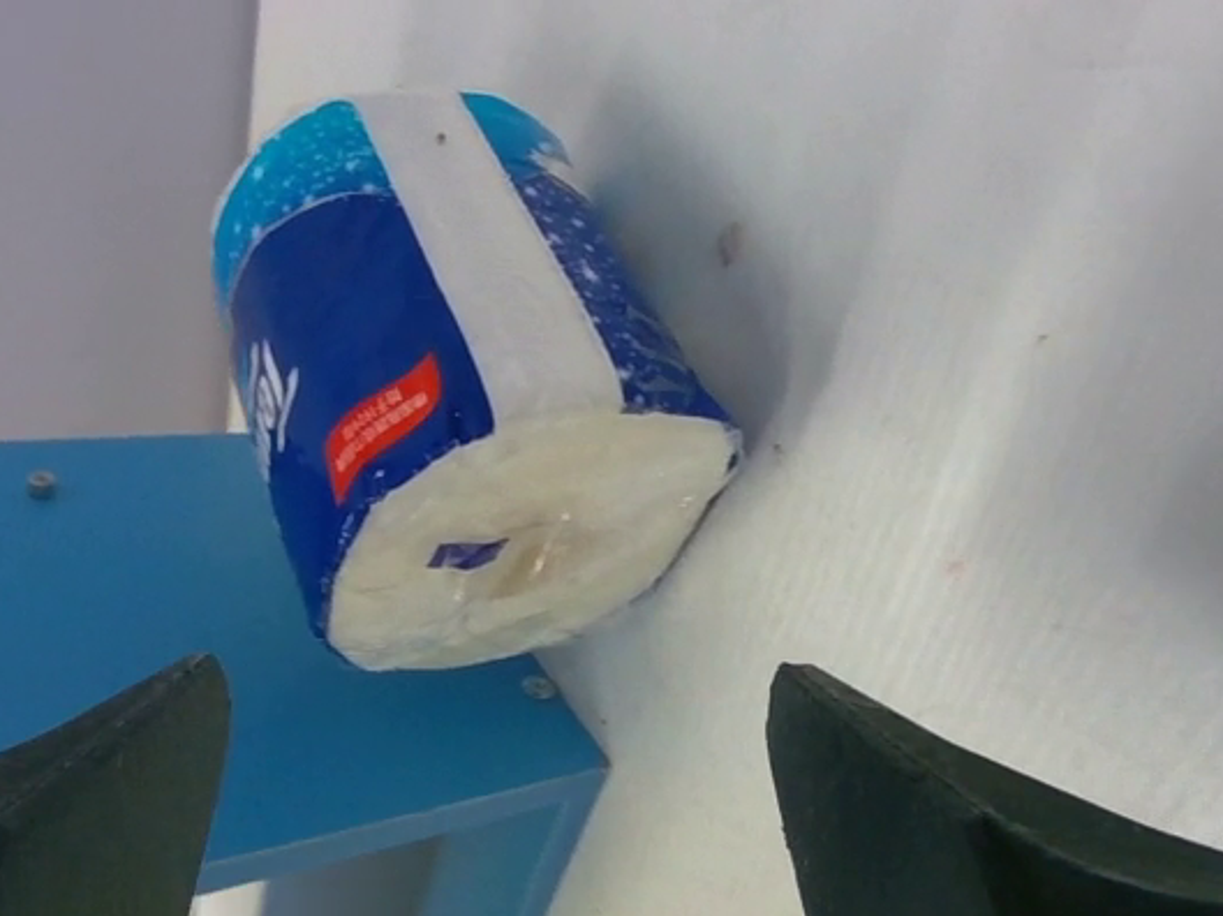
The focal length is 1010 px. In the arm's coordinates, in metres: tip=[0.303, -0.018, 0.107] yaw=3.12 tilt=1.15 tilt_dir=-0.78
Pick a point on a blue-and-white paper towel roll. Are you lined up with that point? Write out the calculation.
Blue-and-white paper towel roll: at (500, 445)
Spot straight below the gripper: (939, 592)
Offset right in the image ≈ -0.046 m
Offset up in the image ≈ 0.030 m
Image right, in the arm's axes = (cos(yaw), sin(yaw)) = (cos(3.12), sin(3.12)) = (-1.000, 0.022)
Image up, in the arm's axes = (-sin(yaw), cos(yaw)) = (-0.022, -1.000)
Move = offset right · image right + offset up · image up = -0.046 · (-1.000, 0.022) + 0.030 · (-0.022, -1.000) = (0.045, -0.031) m
Goal = tip + move = (0.303, -0.018) + (0.045, -0.031) = (0.348, -0.049) m
Length of the move = √(0.045² + (-0.031)²) = 0.055 m
Lined up (within 0.02 m)? 0.055 ≥ 0.02, so no
